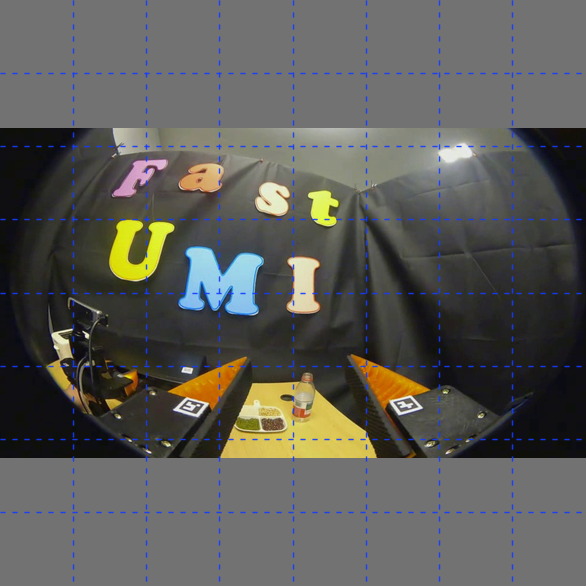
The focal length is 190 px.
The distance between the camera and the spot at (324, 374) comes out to 80.3 cm.
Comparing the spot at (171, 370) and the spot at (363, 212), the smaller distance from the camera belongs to the spot at (171, 370).
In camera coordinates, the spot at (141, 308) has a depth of 56.4 cm.
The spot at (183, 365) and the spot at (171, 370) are 5.3 cm apart.
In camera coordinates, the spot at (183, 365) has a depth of 43.5 cm.
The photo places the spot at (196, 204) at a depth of 65.3 cm.
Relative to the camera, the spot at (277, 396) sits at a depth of 60.4 cm.
